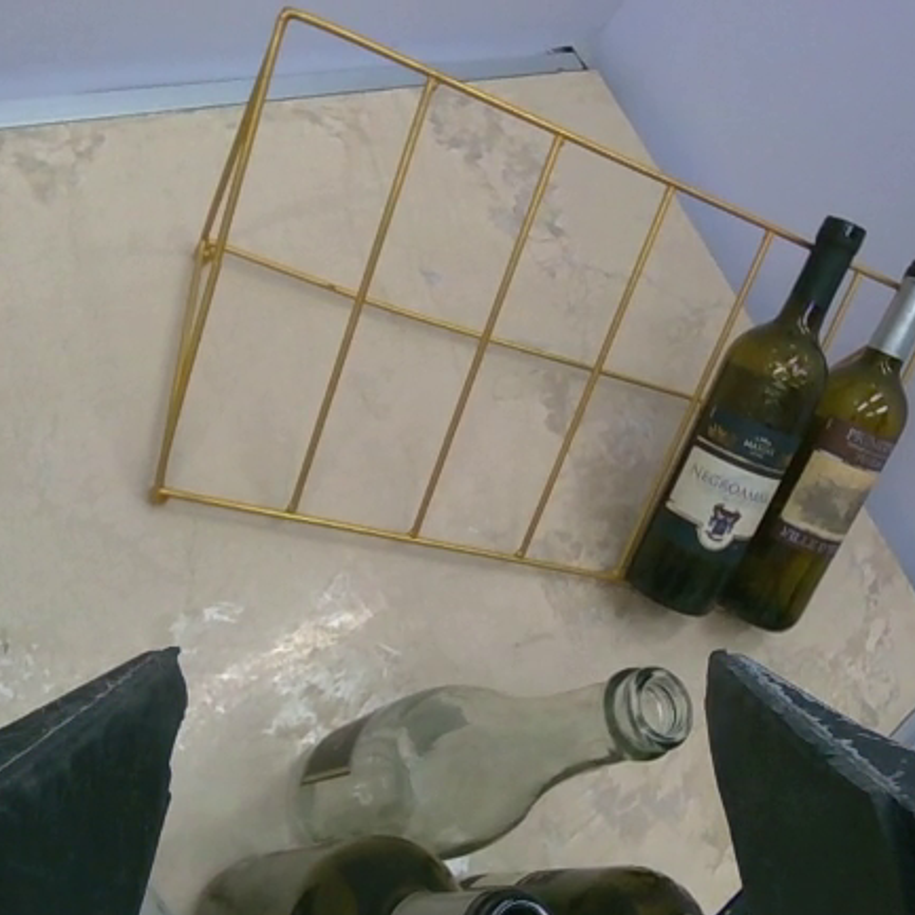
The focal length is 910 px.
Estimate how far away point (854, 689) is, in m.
0.795
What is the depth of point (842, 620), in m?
0.819
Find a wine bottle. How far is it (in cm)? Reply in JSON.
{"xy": [861, 421], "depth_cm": 65.0}
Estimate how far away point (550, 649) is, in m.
0.655
